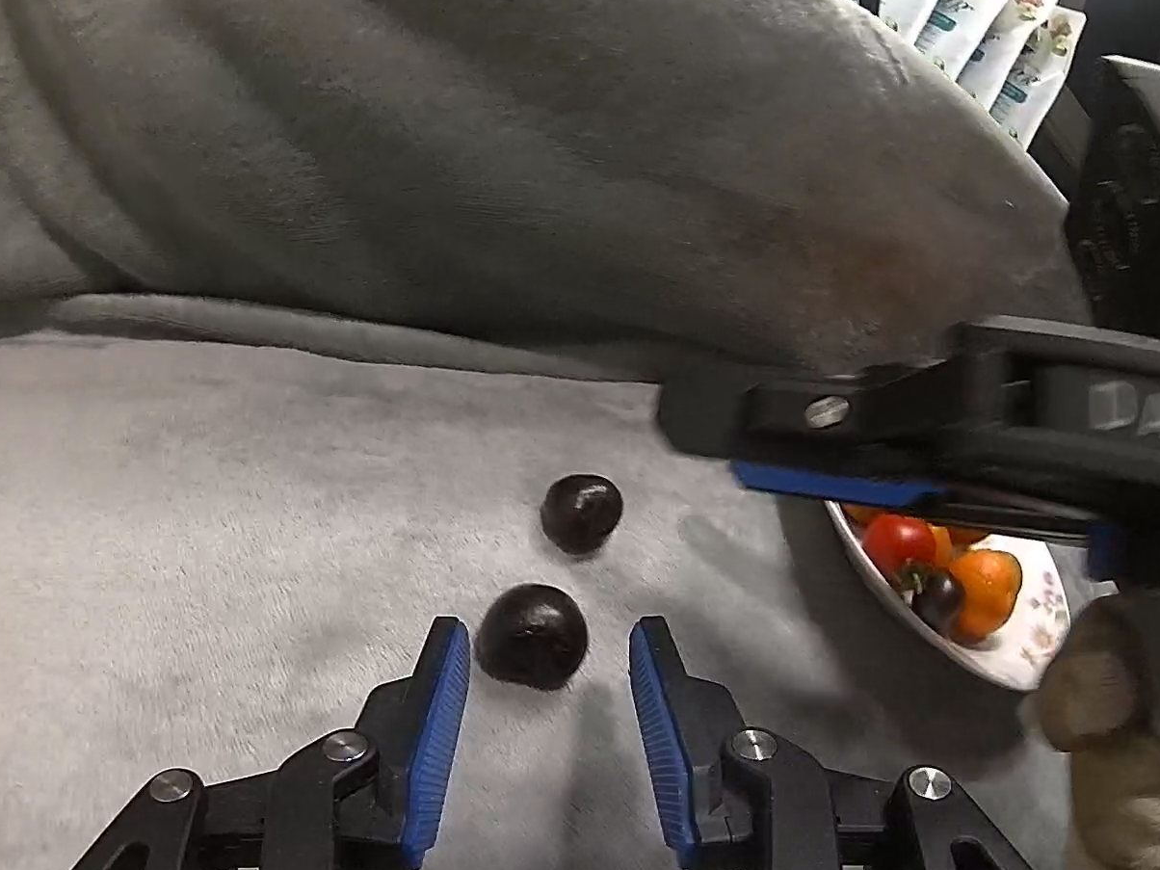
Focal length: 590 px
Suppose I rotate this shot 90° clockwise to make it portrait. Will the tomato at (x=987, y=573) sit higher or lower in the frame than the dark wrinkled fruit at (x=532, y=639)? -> lower
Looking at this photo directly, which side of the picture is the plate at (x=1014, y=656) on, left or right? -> right
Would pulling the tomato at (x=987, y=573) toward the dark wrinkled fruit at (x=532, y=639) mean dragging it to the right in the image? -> no
